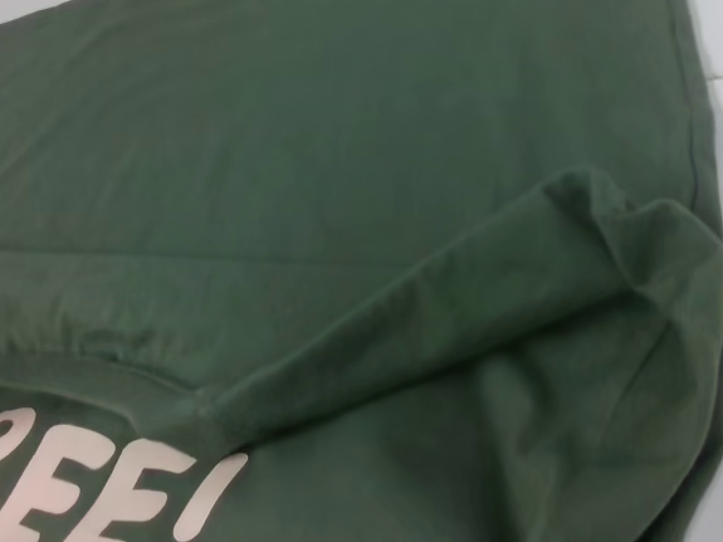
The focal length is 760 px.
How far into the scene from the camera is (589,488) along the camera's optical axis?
222mm

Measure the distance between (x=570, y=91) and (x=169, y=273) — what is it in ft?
0.63

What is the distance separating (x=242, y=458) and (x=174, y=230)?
136mm

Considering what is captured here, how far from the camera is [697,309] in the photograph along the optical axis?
236 mm

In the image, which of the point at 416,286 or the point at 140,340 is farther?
the point at 140,340

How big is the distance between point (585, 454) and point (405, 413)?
60 millimetres

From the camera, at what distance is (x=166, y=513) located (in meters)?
0.27

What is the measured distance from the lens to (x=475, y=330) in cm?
25.9

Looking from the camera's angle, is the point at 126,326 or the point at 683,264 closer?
the point at 683,264

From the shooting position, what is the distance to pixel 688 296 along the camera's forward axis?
0.24m

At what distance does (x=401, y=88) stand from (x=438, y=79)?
18mm

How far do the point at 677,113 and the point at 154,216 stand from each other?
0.24m

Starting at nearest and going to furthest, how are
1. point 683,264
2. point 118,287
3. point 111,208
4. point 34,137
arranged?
1. point 683,264
2. point 118,287
3. point 111,208
4. point 34,137

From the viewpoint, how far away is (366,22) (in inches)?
16.18

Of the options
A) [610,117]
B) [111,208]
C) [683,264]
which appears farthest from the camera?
[111,208]

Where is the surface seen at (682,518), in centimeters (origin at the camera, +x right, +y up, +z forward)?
(8.8, -6.8, 21.1)

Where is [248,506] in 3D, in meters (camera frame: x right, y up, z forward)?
(-0.038, -0.079, 0.256)

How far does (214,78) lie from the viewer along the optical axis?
43.5 cm

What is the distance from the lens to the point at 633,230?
0.815ft

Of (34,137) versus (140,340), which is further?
(34,137)

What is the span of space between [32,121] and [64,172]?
7.5 cm

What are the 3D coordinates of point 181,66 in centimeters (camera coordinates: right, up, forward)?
(-10.7, 12.2, 45.6)

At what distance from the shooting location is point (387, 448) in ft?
0.82
